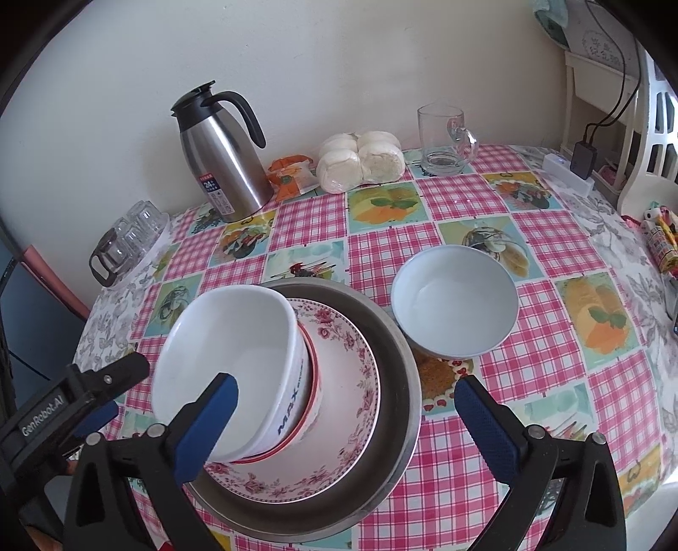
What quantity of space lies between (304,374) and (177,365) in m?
0.102

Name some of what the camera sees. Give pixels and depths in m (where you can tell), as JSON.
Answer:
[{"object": "glass mug", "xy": [442, 140]}, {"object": "separate pale bowl", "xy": [455, 301], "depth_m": 0.235}]

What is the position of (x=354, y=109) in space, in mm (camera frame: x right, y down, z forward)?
(22, -395, 437)

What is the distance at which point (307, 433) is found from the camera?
0.191m

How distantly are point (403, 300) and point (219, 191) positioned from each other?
0.386m

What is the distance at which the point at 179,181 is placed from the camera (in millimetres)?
537

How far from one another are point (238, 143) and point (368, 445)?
47.8cm

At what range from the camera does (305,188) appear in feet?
1.430

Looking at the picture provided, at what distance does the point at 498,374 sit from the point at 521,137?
591 mm

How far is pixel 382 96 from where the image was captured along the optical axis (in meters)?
0.411

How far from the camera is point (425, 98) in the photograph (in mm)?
408

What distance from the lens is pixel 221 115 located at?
0.329 metres

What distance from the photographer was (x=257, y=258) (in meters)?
0.380

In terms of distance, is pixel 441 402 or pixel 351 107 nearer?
pixel 441 402

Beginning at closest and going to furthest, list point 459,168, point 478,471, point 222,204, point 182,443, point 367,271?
point 182,443 < point 478,471 < point 367,271 < point 459,168 < point 222,204

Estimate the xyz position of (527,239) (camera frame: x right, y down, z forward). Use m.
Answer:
(0.246, -0.080, 0.280)

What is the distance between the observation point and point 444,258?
0.239 meters

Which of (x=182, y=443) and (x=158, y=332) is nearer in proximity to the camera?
(x=182, y=443)
